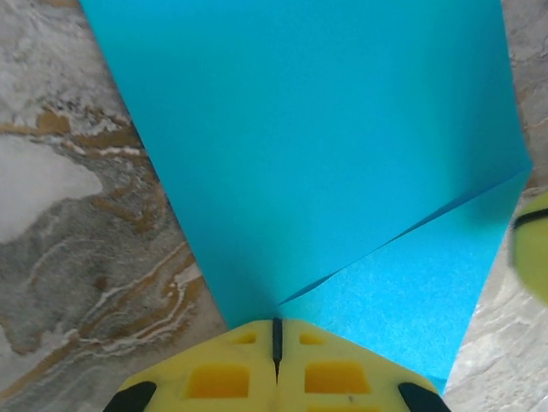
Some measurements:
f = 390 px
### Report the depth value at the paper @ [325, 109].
roughly 3.5 in

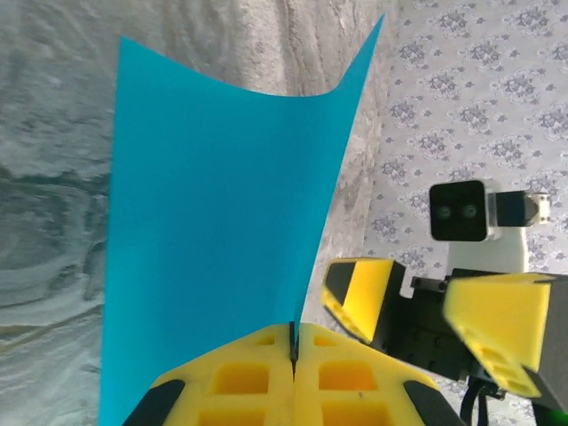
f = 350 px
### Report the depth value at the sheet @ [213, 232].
roughly 5.8 in

